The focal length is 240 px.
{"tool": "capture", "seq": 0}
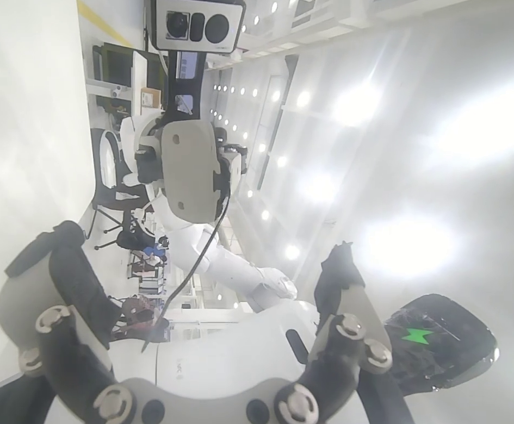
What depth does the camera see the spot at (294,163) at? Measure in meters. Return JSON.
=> {"estimate_m": 5.97}
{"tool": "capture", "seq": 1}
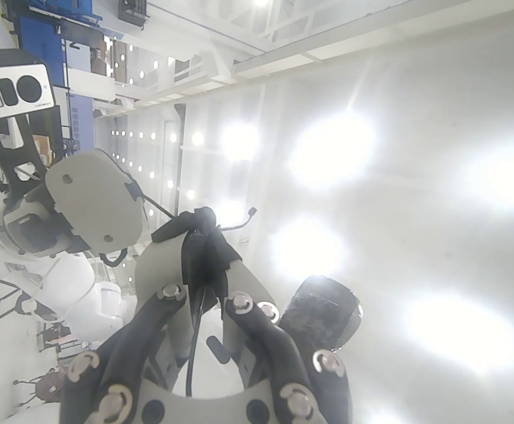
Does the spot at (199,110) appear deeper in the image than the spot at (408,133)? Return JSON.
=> {"estimate": true}
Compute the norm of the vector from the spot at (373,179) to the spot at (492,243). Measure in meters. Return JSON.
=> {"estimate_m": 1.57}
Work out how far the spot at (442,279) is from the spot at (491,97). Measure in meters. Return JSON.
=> {"estimate_m": 2.34}
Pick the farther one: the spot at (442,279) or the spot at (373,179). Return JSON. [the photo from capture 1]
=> {"estimate": "spot at (373,179)"}
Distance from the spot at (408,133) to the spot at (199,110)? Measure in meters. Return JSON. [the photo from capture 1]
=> {"estimate_m": 4.41}
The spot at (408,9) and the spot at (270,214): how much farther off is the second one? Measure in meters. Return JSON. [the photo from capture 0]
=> {"estimate_m": 1.94}
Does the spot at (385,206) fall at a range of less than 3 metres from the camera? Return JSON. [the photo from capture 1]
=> {"estimate": false}
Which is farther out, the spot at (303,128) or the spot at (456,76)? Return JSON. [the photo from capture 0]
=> {"estimate": "spot at (303,128)"}
